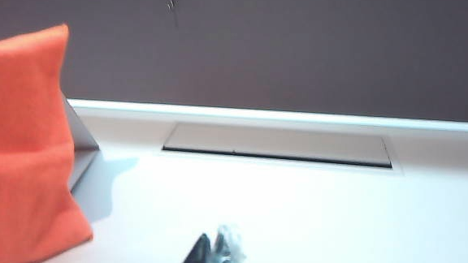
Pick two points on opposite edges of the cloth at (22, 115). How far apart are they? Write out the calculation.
Real size ≈ 24.7 cm
Edge pixels: (13, 37), (39, 262)
Apparent size = √((39 − 13)² + (262 − 37)²) = 226 px
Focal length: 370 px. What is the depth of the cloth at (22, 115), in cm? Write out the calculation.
Depth = focal length × real size ÷ apparent size = 370 × 24.7 ÷ 226 = 40.4 cm
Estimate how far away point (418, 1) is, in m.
0.579
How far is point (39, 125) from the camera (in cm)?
40.7
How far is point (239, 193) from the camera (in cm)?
51.4
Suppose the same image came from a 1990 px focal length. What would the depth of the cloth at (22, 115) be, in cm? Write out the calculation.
Depth = focal length × real size ÷ apparent size = 1990 × 24.7 ÷ 226 = 217.5 cm
